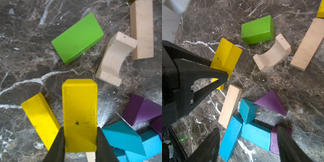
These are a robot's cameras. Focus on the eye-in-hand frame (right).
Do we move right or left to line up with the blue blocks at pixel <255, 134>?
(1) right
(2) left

(1)

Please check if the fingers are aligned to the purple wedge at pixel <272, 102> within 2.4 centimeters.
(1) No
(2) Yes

(1)

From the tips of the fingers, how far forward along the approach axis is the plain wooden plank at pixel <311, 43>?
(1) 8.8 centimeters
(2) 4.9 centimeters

(1)

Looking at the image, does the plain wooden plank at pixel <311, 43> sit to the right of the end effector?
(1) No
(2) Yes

(2)

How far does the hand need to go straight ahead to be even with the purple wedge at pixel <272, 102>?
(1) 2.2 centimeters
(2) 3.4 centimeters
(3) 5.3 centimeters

(3)

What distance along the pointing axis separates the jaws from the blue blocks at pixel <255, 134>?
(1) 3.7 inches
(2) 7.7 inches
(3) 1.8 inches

(3)

